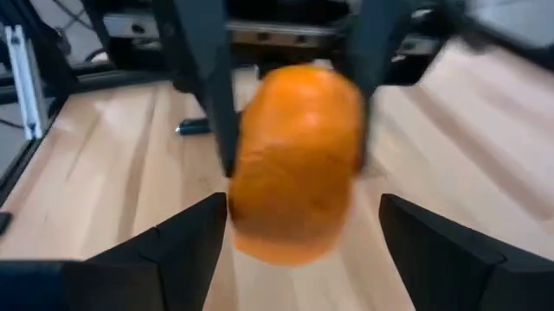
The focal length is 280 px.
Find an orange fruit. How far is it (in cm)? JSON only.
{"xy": [300, 122], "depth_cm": 8.9}
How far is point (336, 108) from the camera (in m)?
0.091
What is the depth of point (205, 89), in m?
0.105
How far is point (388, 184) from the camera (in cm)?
28.4
